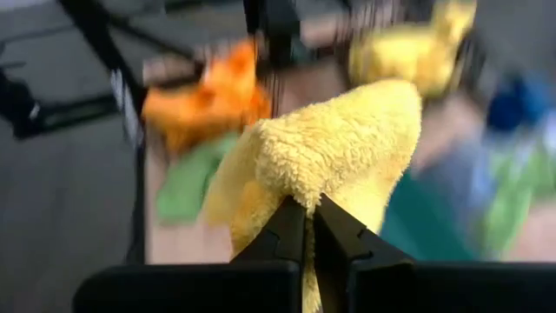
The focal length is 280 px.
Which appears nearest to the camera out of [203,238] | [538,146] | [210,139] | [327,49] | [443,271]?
[443,271]

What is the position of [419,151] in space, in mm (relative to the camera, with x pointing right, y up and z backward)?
(267, 10, -557)

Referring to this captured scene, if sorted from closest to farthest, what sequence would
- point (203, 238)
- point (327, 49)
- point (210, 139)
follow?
point (203, 238), point (210, 139), point (327, 49)

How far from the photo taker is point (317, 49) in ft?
2.43

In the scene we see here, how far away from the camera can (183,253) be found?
48.0cm

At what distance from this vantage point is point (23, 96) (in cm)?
61.3

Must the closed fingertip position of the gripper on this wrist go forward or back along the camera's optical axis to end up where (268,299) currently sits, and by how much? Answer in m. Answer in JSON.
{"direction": "back", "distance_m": 0.073}

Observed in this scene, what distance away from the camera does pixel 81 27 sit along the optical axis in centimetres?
50.5

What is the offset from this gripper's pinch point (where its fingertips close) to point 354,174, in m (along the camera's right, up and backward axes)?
(0.018, 0.012, -0.004)

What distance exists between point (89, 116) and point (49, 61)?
7.054ft

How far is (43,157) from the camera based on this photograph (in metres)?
1.76

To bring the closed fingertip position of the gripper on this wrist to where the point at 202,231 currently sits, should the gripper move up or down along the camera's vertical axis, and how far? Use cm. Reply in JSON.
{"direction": "down", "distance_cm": 11.4}

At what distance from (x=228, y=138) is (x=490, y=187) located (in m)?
0.42

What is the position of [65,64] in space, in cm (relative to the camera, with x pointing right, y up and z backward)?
(-168.3, 70.9, -215.3)

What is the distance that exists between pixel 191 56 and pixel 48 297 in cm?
140.6

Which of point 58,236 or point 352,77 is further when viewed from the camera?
point 58,236

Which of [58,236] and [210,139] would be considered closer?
[210,139]

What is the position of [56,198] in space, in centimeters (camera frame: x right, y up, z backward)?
(-129.6, -23.7, -158.9)

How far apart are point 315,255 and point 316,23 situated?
840 mm

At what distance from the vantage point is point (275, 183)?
0.314ft

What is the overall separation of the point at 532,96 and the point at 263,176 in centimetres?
29.2

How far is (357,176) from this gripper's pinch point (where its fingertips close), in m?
0.02

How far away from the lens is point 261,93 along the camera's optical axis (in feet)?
1.90

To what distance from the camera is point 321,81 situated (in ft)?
2.27

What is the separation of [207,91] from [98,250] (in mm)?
1314

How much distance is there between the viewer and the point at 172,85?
2.282ft

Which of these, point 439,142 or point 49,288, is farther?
point 49,288
